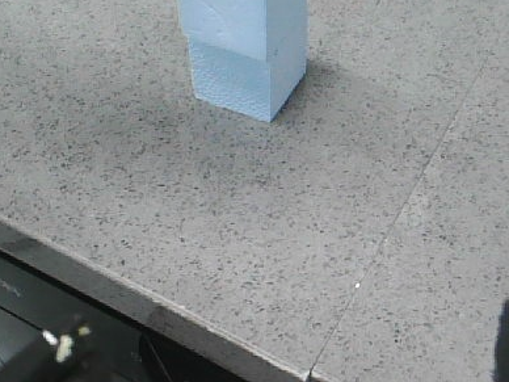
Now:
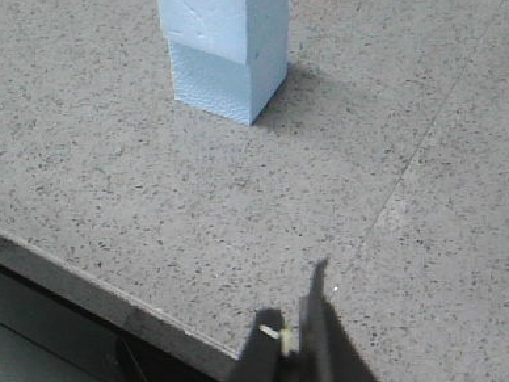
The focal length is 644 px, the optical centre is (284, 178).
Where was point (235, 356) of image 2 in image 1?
[258, 353]
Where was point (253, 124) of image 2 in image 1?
[273, 120]
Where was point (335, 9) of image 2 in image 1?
[354, 4]
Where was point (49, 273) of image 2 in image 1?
[73, 271]
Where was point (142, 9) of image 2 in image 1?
[161, 8]
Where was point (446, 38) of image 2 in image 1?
[467, 31]
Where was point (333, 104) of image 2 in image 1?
[353, 100]
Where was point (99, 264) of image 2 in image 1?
[122, 262]
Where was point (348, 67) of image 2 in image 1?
[368, 62]
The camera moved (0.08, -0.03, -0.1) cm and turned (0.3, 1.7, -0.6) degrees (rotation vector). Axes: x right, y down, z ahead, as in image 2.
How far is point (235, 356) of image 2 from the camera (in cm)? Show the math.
Same point in image 1: (258, 353)
Lens distortion: small
With the camera's turn undone = (258, 353) rotated by (-0.3, -1.7, 0.6) degrees = (237, 357)
Disparity in x = 237 − 235 = 2 px, too small to triangulate
Depth ≈ 32.9 cm
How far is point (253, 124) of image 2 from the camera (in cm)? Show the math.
Same point in image 1: (273, 120)
Lens distortion: small
With the camera's turn undone = (273, 120) rotated by (-0.3, -1.7, 0.6) degrees = (254, 123)
Disparity in x = 254 − 253 = 1 px, too small to triangulate
Depth ≈ 44.2 cm
